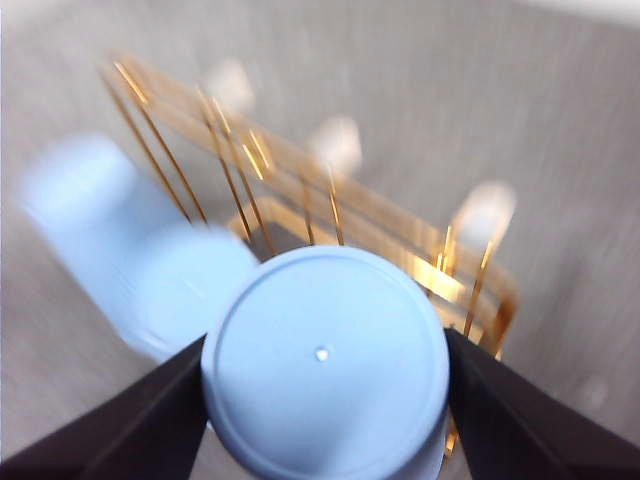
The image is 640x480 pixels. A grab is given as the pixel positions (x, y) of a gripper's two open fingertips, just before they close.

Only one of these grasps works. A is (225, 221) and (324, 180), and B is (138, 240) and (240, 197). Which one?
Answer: A

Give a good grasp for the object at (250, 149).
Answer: [[244, 207], [303, 185]]

